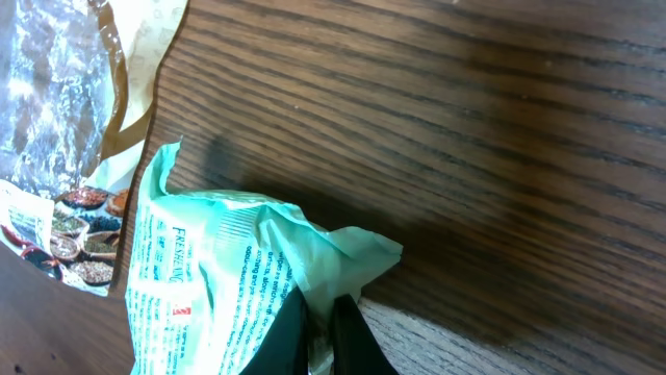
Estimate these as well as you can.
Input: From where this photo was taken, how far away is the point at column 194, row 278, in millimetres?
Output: 97 mm from the camera.
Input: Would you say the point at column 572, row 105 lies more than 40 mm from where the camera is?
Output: yep
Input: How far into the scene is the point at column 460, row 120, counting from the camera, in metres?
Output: Looks like 0.079 m.
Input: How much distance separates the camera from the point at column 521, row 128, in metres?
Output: About 0.073 m.
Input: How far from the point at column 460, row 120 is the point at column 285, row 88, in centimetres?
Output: I get 5.1 cm.
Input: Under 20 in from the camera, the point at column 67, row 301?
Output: yep
